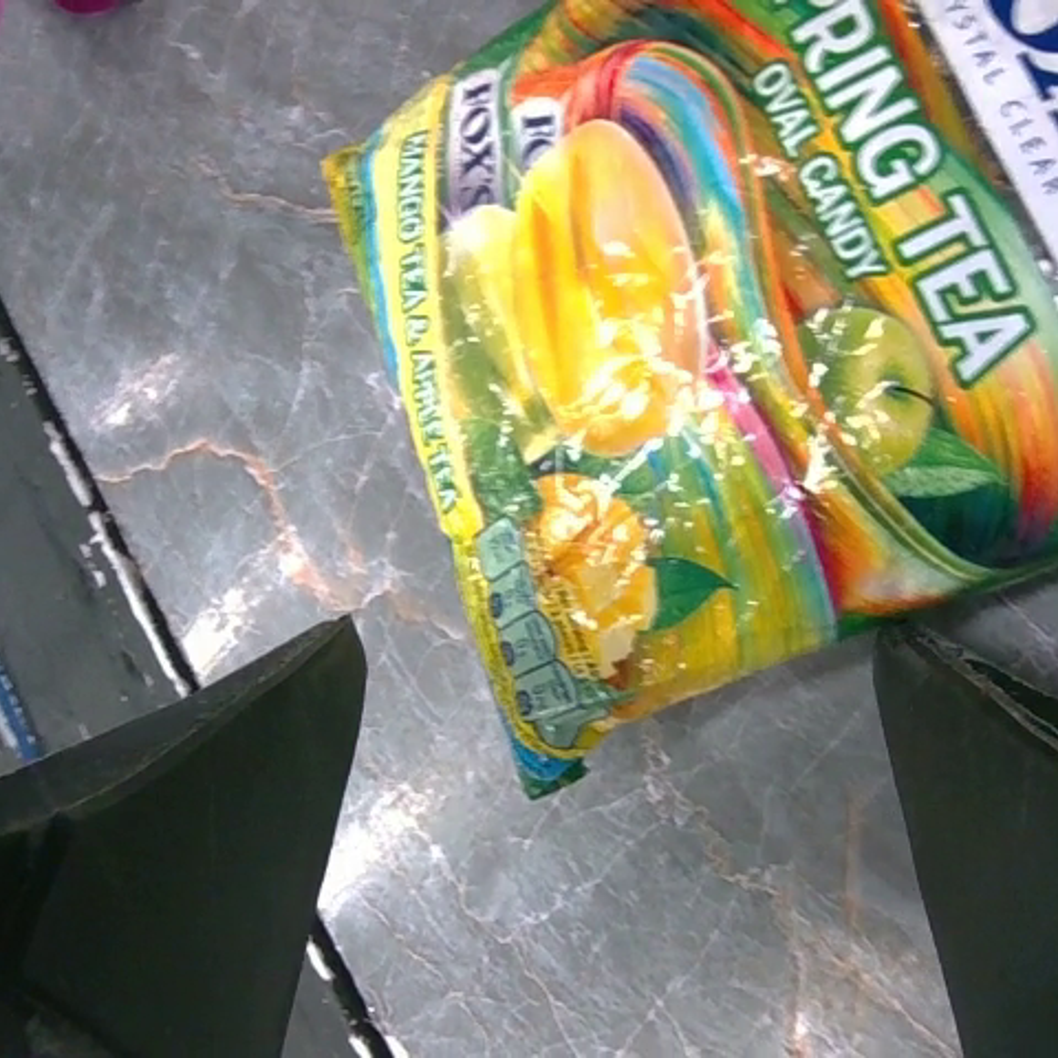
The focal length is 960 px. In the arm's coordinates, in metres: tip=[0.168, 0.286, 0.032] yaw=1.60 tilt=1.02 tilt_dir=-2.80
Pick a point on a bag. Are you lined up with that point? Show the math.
Bag: at (887, 296)
Where the gripper would land, going straight down: (615, 639)
Offset right in the image ≈ 0.044 m
Offset up in the image ≈ 0.047 m
Image right, in the arm's axes = (cos(yaw), sin(yaw)) = (cos(1.60), sin(1.60)) = (-0.029, 1.000)
Image up, in the arm's axes = (-sin(yaw), cos(yaw)) = (-1.000, -0.029)
Move = offset right * image right + offset up * image up = 0.044 * (-0.029, 1.000) + 0.047 * (-1.000, -0.029) = (-0.048, 0.043) m
Target = tip + move = (0.168, 0.286) + (-0.048, 0.043) = (0.120, 0.329) m
Distance to move = sqrt((-0.048)^2 + 0.043^2) = 0.064 m
Lined up (within 0.02 m)? 0.064 >= 0.02, so no
